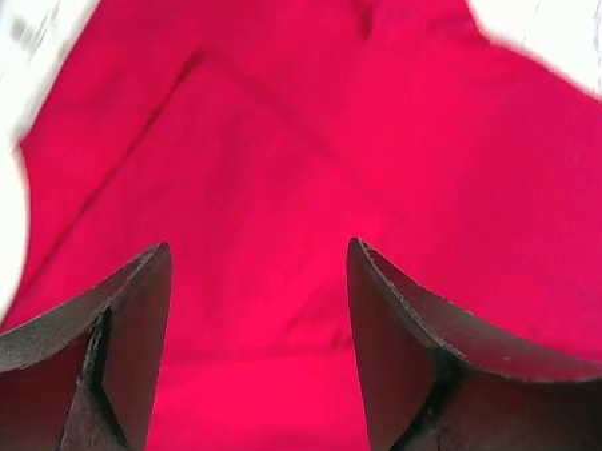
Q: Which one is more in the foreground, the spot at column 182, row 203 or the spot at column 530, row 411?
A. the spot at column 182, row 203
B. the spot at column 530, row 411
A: B
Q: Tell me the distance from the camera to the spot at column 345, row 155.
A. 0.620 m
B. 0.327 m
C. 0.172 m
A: B
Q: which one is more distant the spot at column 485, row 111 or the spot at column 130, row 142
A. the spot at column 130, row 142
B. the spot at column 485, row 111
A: B
